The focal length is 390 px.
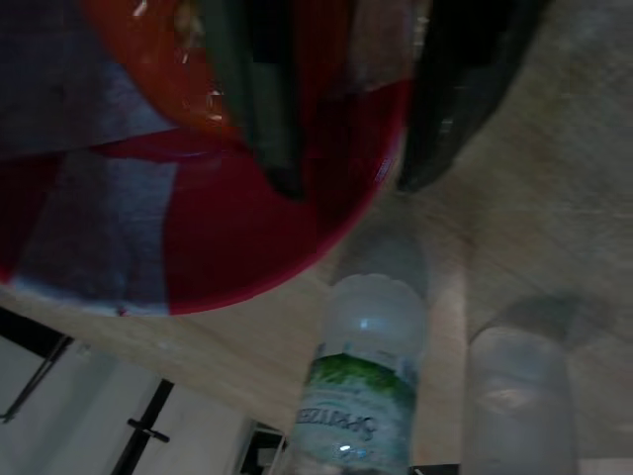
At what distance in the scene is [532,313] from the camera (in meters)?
0.193

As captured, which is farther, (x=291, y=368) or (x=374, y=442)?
(x=291, y=368)

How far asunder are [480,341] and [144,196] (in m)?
0.196

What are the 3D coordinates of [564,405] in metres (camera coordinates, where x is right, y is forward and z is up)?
(0.136, 0.208, -0.088)

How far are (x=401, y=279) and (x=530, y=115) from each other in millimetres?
105

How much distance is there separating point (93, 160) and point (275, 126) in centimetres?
10.3

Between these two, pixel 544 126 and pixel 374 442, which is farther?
pixel 374 442

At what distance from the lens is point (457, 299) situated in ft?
0.663

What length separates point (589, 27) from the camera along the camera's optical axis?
9.8 centimetres

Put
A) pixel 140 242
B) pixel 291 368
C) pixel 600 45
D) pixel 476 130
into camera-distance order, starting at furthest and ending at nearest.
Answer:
pixel 291 368
pixel 140 242
pixel 600 45
pixel 476 130

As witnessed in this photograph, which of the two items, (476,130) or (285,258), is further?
(285,258)

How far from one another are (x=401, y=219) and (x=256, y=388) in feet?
1.096

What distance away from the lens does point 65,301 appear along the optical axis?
113mm

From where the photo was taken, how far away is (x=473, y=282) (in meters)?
0.188

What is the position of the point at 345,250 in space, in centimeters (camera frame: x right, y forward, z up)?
(1.5, 19.8, -0.4)

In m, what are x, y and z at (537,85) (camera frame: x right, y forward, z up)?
(0.065, 0.112, 0.046)

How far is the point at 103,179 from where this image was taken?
0.141 meters

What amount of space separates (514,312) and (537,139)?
10.4cm

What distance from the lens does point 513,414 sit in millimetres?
210

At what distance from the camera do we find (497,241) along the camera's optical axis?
0.537ft

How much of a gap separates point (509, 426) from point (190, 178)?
0.206m

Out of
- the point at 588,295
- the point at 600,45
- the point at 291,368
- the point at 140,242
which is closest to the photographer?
the point at 600,45

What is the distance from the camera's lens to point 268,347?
13.06 inches
